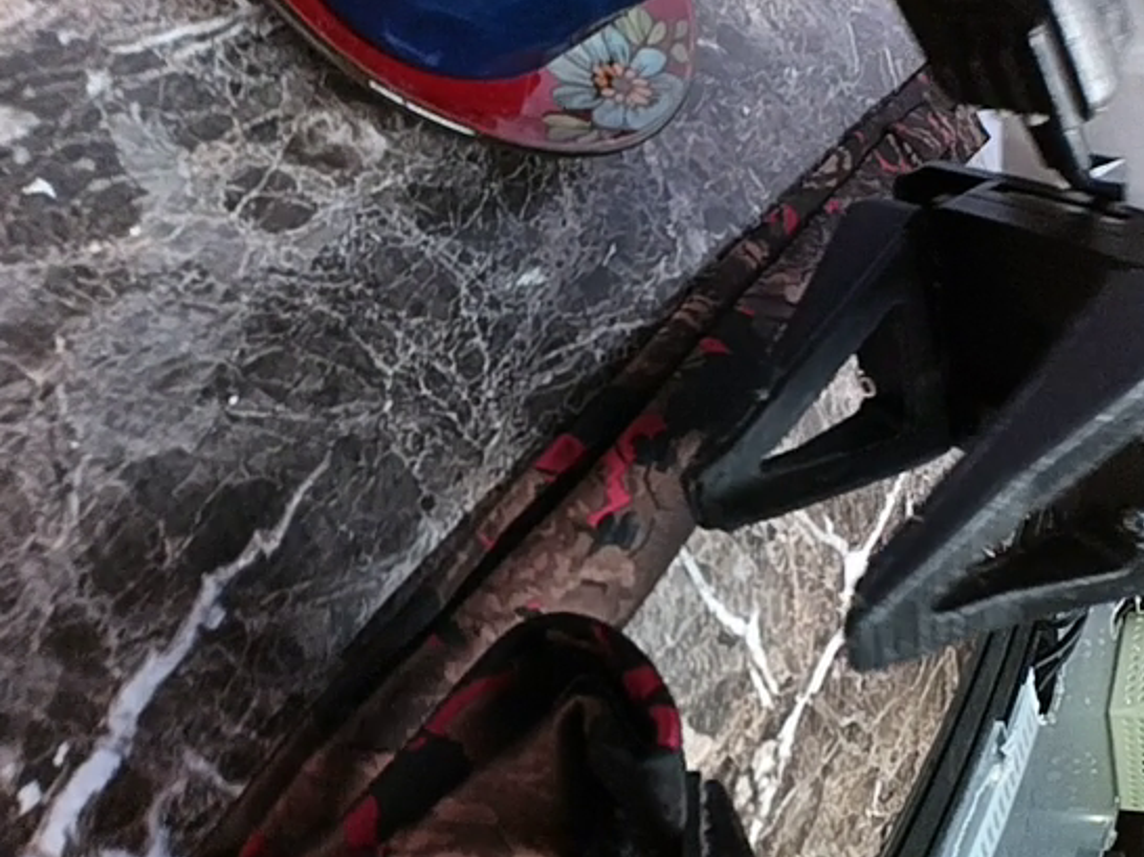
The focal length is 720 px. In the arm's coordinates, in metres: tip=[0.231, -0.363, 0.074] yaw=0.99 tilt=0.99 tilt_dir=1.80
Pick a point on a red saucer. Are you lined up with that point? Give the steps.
Red saucer: at (617, 86)
Where the gripper would land, going straight down: (443, 743)
Offset right in the image ≈ 0.036 m
Offset up in the image ≈ 0.171 m
Image right, in the arm's axes = (cos(yaw), sin(yaw)) = (cos(0.99), sin(0.99)) = (0.549, 0.836)
Image up, in the arm's axes = (-sin(yaw), cos(yaw)) = (-0.836, 0.549)
Move = offset right * image right + offset up * image up = 0.036 * (0.549, 0.836) + 0.171 * (-0.836, 0.549) = (-0.123, 0.124) m
Target = tip + move = (0.231, -0.363) + (-0.123, 0.124) = (0.108, -0.239) m
Length of the move = sqrt((-0.123)^2 + 0.124^2) = 0.175 m
Lined up (within 0.02 m)? 0.175 >= 0.02, so no
